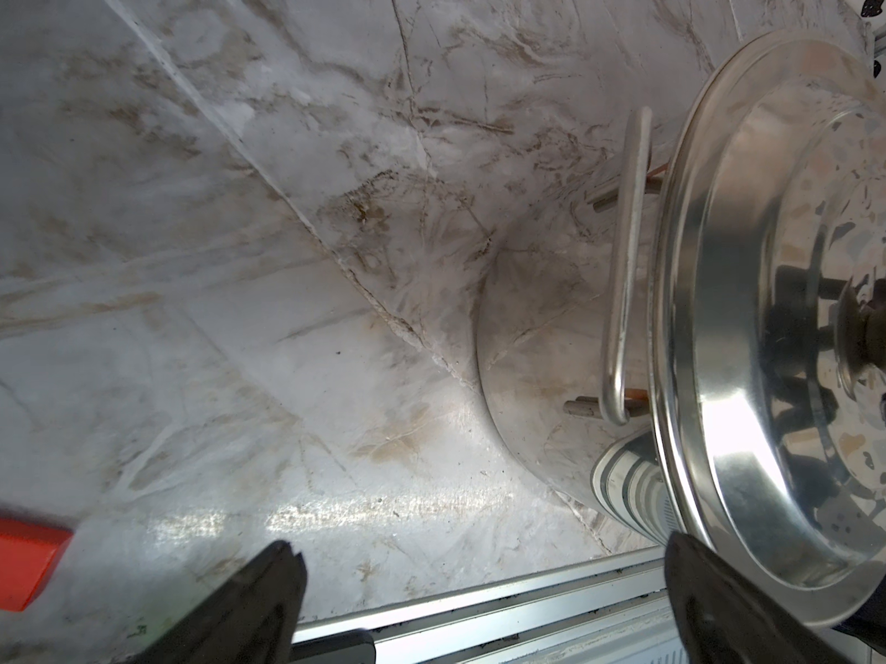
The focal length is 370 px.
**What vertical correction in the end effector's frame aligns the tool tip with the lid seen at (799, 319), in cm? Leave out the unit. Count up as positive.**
3.2

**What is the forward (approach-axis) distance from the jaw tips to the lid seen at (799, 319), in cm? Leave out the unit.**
6.8

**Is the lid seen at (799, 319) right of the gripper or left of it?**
right

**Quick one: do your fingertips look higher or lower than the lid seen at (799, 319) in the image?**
lower

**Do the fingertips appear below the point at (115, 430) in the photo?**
yes

